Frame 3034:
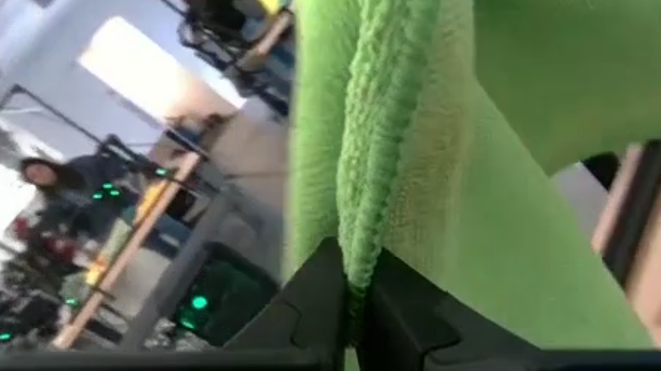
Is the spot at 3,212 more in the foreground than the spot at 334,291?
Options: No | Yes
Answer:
No
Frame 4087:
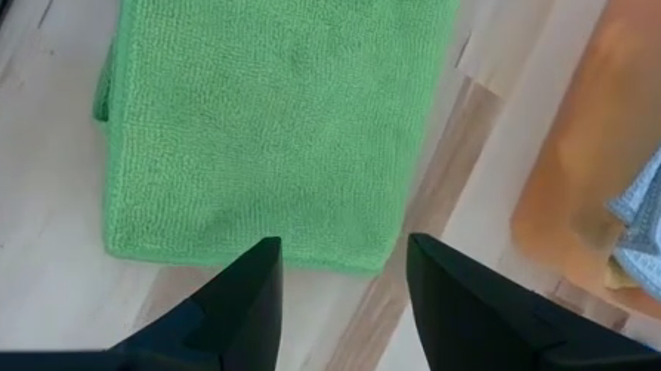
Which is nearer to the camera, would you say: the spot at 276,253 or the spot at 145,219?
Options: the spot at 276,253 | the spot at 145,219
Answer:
the spot at 276,253
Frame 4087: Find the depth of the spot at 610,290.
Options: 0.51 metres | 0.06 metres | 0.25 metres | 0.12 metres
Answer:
0.25 metres
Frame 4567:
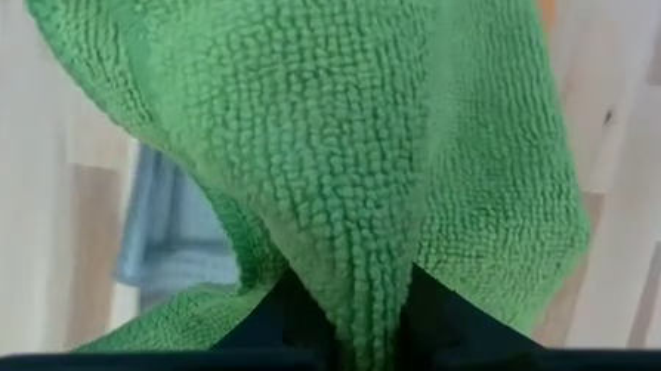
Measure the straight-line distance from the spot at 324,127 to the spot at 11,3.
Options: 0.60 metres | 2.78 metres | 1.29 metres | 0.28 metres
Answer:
0.28 metres
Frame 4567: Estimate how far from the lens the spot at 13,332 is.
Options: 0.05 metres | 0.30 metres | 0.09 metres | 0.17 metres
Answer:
0.30 metres
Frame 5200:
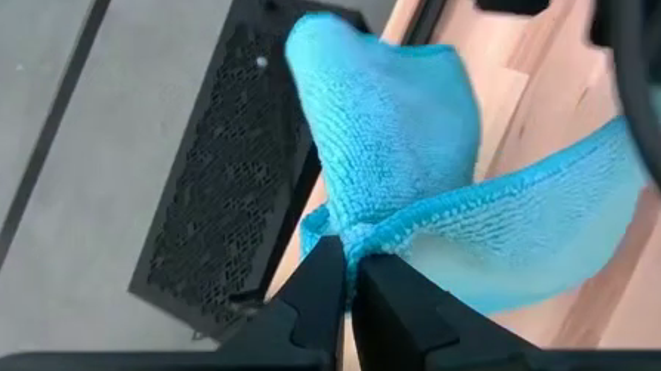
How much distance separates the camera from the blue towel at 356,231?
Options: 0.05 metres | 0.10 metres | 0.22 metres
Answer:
0.10 metres
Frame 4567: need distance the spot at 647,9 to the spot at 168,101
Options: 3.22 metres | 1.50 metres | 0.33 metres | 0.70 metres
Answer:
0.33 metres
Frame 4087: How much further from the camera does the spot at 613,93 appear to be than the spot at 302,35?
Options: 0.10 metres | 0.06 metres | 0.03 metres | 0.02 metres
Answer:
0.06 metres
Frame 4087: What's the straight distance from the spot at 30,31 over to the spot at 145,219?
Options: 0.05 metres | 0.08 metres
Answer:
0.08 metres
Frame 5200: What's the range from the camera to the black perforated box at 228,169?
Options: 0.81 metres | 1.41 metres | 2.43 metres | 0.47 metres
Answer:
0.81 metres
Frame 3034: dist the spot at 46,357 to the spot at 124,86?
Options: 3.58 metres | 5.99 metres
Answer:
3.58 metres
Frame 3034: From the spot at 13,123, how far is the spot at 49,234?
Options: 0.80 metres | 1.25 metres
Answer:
0.80 metres
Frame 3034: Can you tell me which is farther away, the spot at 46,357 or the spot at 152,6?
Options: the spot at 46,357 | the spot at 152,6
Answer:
the spot at 152,6
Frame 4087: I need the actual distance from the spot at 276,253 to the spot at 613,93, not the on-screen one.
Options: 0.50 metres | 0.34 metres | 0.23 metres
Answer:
0.23 metres
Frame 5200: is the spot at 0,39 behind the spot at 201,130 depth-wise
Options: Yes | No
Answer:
Yes
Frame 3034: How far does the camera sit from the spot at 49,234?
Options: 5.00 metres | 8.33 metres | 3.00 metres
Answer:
3.00 metres
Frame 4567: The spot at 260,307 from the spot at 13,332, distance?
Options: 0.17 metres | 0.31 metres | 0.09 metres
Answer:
0.31 metres
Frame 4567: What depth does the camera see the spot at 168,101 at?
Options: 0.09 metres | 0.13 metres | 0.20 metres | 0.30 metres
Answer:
0.09 metres
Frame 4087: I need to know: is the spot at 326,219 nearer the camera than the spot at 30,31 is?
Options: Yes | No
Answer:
No
